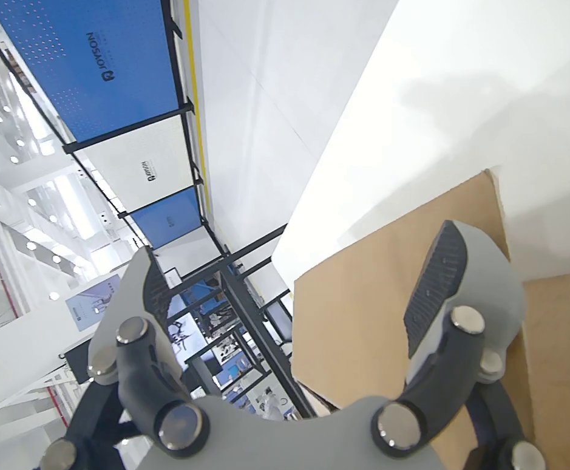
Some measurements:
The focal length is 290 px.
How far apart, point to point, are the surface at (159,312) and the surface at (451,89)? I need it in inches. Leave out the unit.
8.5
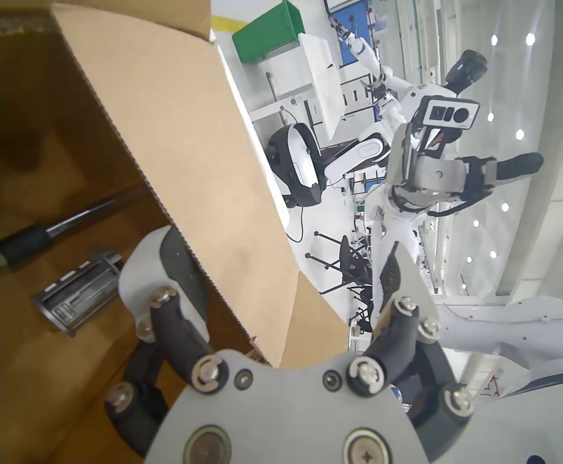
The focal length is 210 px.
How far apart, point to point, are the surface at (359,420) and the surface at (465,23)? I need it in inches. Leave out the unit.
261.0
